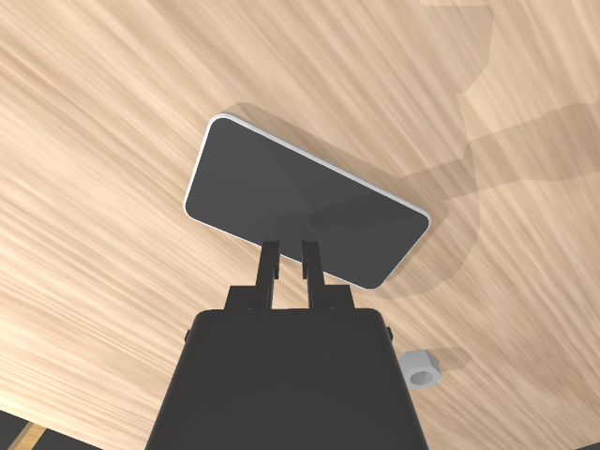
### Camera distance of the phone located at (299, 202)? (in centimeters)
Around 18.5 cm

### How far apart are the phone located at (299, 202) and the nut located at (418, 364) in real space, point to point? (in centimeters)
Around 18.6 cm

### Answer this for the image: the point at (375, 277) closer to the camera than the nut located at (418, 364)? True or false?
True

### Nearer to camera: the point at (32, 175), or the point at (63, 336)?
The point at (32, 175)

